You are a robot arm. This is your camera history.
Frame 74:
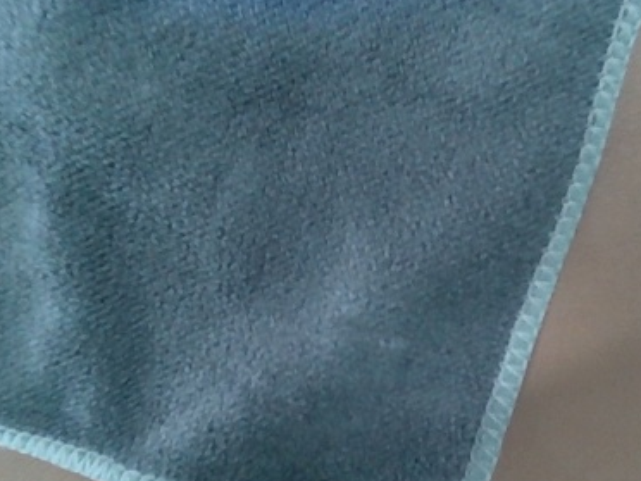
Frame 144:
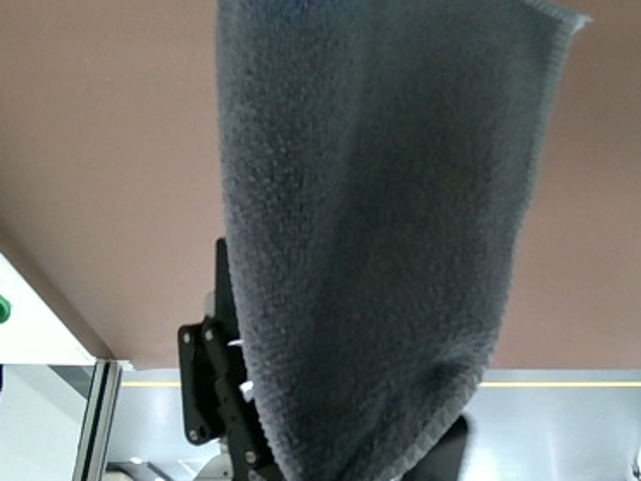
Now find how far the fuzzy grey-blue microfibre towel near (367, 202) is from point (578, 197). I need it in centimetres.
69.4 cm.

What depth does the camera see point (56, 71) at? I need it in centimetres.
66.4 cm.

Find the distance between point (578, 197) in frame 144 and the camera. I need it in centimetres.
78.4 cm.

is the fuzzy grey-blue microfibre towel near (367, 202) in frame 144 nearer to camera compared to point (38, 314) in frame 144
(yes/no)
Yes.

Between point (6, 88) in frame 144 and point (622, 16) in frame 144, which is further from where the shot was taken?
Point (6, 88) in frame 144.

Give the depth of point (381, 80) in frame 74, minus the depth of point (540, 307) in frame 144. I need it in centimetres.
-87.3 cm.

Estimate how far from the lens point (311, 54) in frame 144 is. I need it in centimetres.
15.5 cm.

